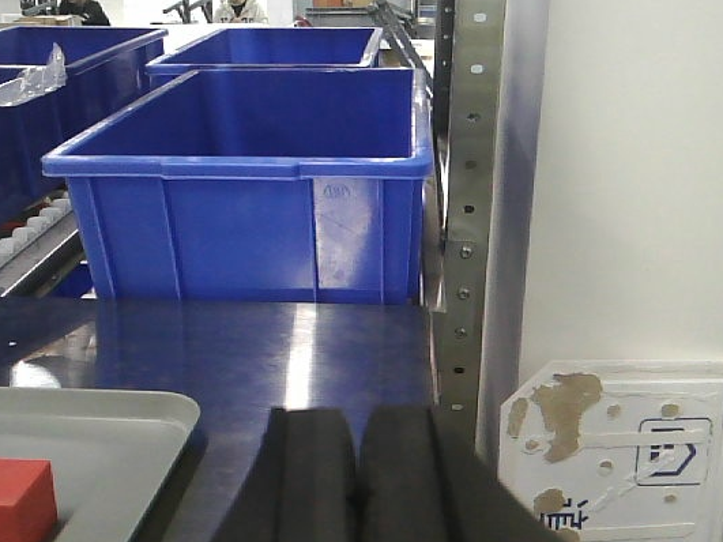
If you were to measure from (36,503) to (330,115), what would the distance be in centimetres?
76.6

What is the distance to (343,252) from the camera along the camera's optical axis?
62.5 cm

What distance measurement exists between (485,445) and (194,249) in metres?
0.497

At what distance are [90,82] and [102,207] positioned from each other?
56.3 centimetres

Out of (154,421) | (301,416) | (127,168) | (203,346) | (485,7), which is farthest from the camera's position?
(485,7)

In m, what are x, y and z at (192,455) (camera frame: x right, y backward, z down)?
(-0.100, -0.400, 0.110)

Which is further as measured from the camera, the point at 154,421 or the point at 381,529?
the point at 154,421

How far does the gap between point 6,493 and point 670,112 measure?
73.1 centimetres

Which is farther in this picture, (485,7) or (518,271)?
(518,271)

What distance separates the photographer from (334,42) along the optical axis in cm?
136.9

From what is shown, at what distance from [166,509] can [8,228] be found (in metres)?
0.695

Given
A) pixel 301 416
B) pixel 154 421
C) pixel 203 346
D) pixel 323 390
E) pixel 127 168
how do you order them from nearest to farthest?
pixel 301 416, pixel 154 421, pixel 323 390, pixel 203 346, pixel 127 168

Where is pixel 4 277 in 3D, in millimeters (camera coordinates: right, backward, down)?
(-375, -711, 6)

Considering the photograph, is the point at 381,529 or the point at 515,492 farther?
the point at 515,492

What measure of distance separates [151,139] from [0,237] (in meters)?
0.271

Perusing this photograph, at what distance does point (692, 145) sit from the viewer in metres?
0.766

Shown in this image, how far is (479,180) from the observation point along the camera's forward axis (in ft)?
2.347

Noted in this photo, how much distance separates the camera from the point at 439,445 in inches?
3.86

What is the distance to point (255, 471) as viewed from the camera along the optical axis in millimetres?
96

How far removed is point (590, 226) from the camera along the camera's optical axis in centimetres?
80.2

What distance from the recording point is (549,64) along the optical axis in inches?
29.79

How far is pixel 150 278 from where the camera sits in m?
0.650

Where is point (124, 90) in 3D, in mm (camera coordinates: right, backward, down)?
(-428, -1220, -327)
